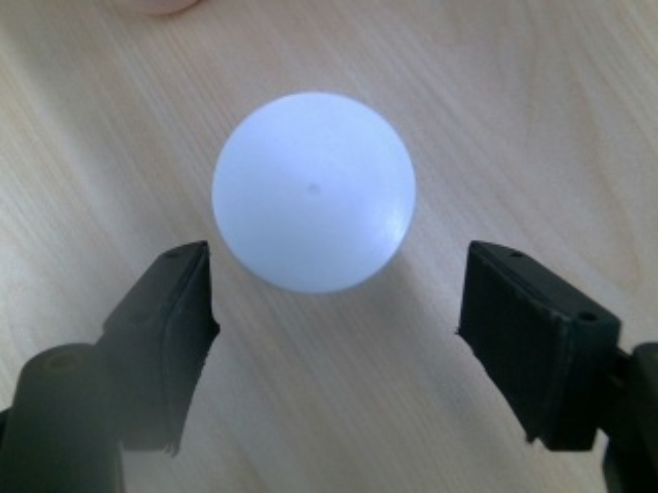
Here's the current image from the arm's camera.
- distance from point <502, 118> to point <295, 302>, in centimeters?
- 8.9 cm.
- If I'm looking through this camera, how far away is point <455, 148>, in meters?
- 0.146 m.
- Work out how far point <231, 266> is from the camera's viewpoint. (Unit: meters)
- 0.142 m.
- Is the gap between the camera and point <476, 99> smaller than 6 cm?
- No.
